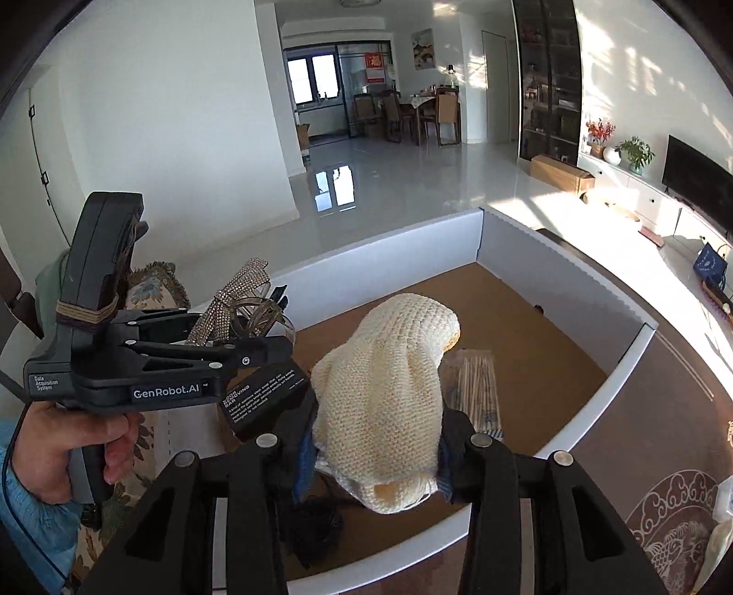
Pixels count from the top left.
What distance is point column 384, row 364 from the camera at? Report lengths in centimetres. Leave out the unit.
10.1
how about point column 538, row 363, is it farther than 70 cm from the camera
No
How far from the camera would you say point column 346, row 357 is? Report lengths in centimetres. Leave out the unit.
10.7
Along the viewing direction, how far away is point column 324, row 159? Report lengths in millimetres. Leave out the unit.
3335
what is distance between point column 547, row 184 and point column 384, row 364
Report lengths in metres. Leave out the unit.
2.890
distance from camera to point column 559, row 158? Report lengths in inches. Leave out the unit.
86.5
